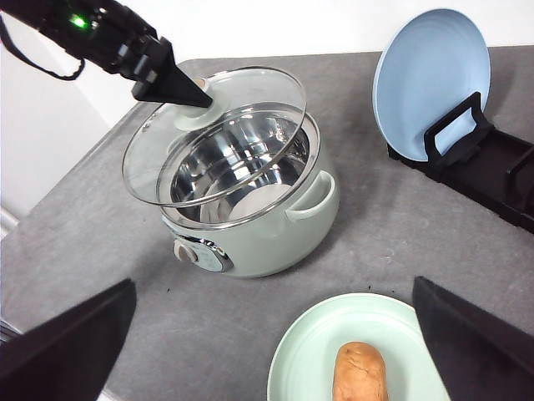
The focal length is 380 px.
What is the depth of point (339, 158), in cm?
63.7
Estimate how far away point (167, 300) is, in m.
0.562
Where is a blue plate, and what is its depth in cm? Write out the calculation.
Pixel: (435, 63)
Edges: (379, 127), (480, 33)
Span in the image = √((480 - 379)² + (127 - 33)²) = 138 px
Real span ≈ 19.2 cm
Depth = focal length × real span / span in the image = 380 × 19.2 / 138 = 52.9 cm
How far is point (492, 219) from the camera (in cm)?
47.9
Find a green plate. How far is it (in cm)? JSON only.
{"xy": [379, 321], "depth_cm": 43.3}
